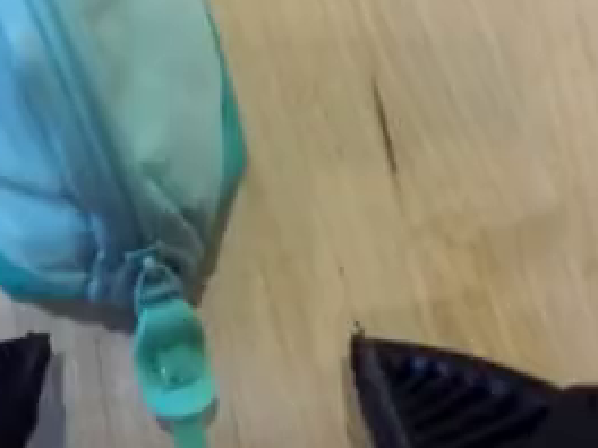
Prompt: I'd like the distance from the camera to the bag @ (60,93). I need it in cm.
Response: 14.9cm

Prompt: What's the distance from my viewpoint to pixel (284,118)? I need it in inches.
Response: 9.7in

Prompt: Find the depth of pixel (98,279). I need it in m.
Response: 0.184m

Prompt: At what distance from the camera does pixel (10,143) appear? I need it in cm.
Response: 16.0cm

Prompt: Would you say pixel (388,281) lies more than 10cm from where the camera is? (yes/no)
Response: Yes

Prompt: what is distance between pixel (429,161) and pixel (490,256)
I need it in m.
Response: 0.033m

